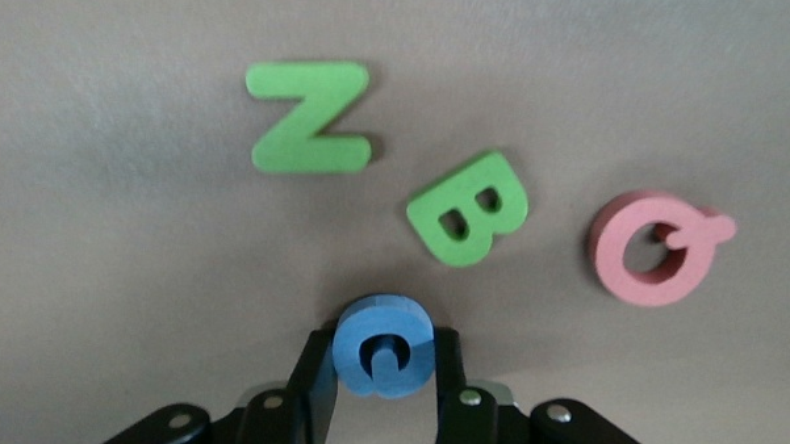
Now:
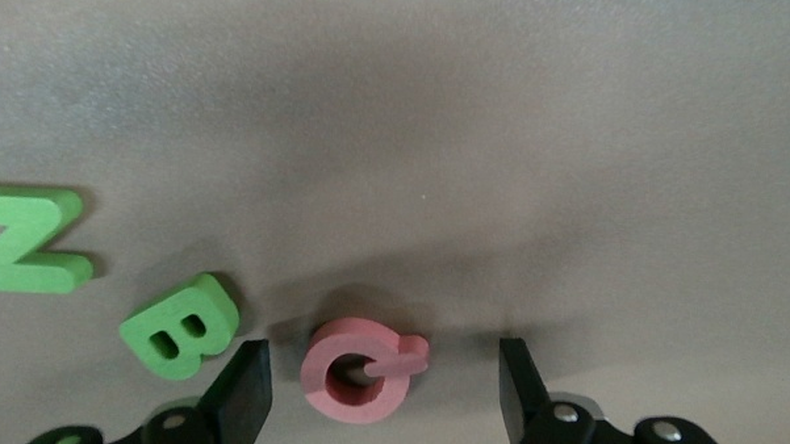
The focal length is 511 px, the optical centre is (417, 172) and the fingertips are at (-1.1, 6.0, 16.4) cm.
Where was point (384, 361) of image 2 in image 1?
[690, 228]
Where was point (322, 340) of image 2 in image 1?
[623, 209]
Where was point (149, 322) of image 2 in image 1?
[440, 199]
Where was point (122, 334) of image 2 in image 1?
[410, 215]
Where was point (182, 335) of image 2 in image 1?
[474, 212]
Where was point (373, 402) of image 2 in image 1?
[673, 279]
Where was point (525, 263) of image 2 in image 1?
out of view
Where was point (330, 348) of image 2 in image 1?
[633, 217]
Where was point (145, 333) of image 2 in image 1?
[435, 212]
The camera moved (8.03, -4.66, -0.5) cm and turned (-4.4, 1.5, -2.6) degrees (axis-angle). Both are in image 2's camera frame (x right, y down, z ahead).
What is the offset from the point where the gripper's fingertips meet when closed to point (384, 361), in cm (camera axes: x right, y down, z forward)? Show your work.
In image 1: (690, 228)
Lens distortion: small
Without the rotation = (690, 228) rotated by (4.4, -1.5, 2.6) degrees = (670, 200)
Disparity in x = 670 - 384 = 286 px
Pixels from centre = 670 - 417 = 253 px
Depth = (focal length · move right - pixels from centre · move ahead) / disparity = (511 · 8.03 - 253 · (-0.5)) / 286 = (4103.33 - (-126.5)) / 286 = 4229.83 / 286 = 14.8 cm
Right of the camera = (x - centre x) · depth / focal length = (384 - 417) · 14.8 / 511 = -1.0 cm
Down from the camera = (y - centre y) · depth / focal length = (361 - 172) · 14.8 / 511 = 5.5 cm
From the fingertips = (right, down, depth) - fingertips = (-1.0, 5.5, 14.8) - (-1.1, 6.0, 16.4) = (0.1, -0.5, -1.6) cm
Between the fingers? yes
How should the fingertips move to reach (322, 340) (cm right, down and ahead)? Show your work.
In image 1: (623, 209)
Lens distortion: small
Without the rotation = (623, 209) rotated by (4.4, -1.5, 2.6) degrees = (606, 178)
Disparity in x = 606 - 322 = 284 px
Pixels from centre = 606 - 417 = 189 px
Depth = (focal length · move right - pixels from centre · move ahead) / disparity = (511 · 8.03 - 189 · (-0.5)) / 284 = (4103.33 - (-94.5)) / 284 = 4197.83 / 284 = 14.8 cm
Right of the camera = (x - centre x) · depth / focal length = (322 - 417) · 14.8 / 511 = -2.8 cm
Down from the camera = (y - centre y) · depth / focal length = (340 - 172) · 14.8 / 511 = 4.9 cm
From the fingertips = (right, down, depth) - fingertips = (-2.8, 4.9, 14.8) - (-1.1, 6.0, 16.4) = (-1.7, -1.1, -1.6) cm
Between the fingers? maybe
